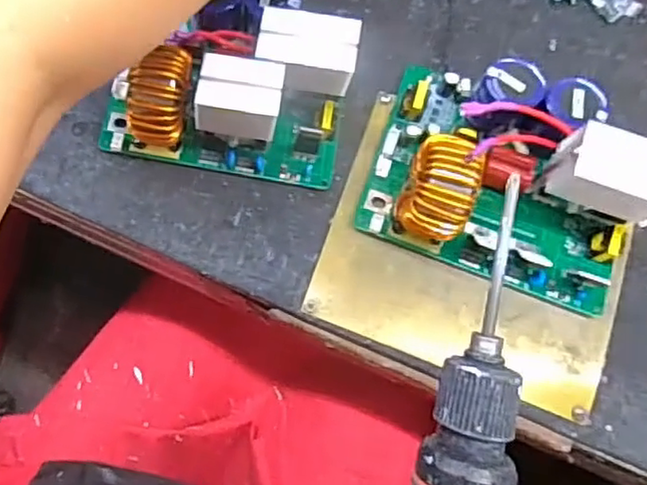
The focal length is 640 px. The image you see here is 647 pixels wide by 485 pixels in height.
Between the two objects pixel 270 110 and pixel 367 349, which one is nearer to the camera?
pixel 270 110

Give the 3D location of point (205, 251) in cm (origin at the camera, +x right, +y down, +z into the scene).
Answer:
(-7.5, 0.5, 38.9)

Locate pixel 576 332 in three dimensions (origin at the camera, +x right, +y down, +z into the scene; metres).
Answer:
(0.141, 0.051, 0.409)

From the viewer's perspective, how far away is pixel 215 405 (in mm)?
515

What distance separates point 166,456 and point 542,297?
28.8cm

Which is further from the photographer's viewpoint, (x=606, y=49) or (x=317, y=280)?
(x=606, y=49)

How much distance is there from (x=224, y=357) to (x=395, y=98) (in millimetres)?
243

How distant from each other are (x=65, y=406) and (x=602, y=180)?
0.41 metres

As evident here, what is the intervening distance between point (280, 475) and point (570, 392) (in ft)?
0.70

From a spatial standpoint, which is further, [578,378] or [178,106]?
[578,378]

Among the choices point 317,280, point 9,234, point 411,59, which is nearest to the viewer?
point 317,280

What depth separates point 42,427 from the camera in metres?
0.49

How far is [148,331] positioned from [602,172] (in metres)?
0.34

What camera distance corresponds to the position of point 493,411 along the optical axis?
277 millimetres

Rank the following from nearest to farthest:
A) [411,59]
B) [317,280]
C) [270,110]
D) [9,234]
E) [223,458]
[270,110] → [317,280] → [411,59] → [223,458] → [9,234]

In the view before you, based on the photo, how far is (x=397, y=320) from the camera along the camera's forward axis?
1.287 feet

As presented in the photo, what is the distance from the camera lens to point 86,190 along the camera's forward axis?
0.38 meters

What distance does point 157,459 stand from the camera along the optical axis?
47.9cm

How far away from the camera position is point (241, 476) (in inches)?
20.26

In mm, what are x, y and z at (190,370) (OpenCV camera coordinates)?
(-108, 100, 498)

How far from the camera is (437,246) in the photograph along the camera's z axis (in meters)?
0.40

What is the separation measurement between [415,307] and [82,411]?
275 mm

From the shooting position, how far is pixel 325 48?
35.9 centimetres
